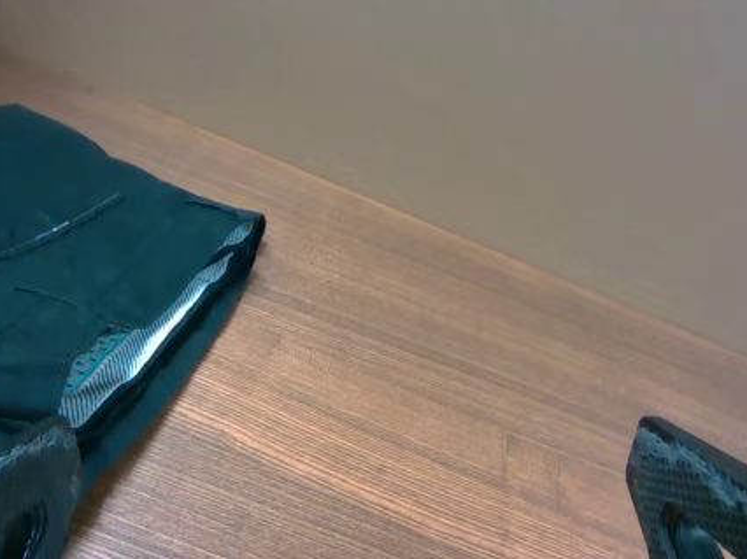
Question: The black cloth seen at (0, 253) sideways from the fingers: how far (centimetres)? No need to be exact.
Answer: 21 centimetres left

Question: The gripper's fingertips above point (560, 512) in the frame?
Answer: yes

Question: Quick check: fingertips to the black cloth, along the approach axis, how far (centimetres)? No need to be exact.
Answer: 22 centimetres

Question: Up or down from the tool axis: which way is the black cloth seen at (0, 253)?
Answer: down

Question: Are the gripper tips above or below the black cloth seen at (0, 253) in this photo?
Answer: below

